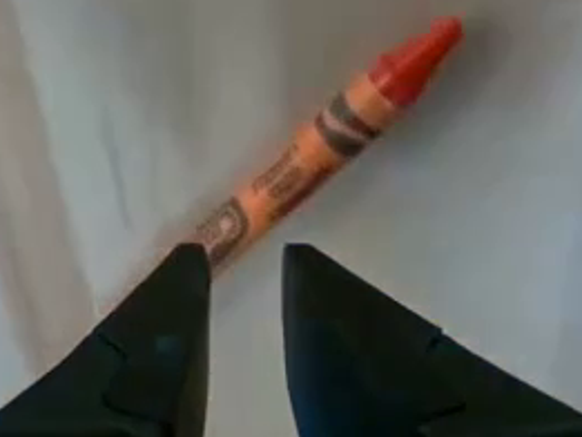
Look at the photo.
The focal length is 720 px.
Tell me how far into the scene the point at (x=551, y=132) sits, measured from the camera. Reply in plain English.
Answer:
11.0 centimetres or so.
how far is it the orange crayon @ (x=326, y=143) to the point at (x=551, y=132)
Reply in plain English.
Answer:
Around 3.2 centimetres, point to point.
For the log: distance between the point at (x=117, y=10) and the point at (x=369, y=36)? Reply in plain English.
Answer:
The distance is about 3.9 centimetres.
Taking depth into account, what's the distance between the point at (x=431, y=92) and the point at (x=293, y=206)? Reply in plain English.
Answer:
About 2.9 centimetres.
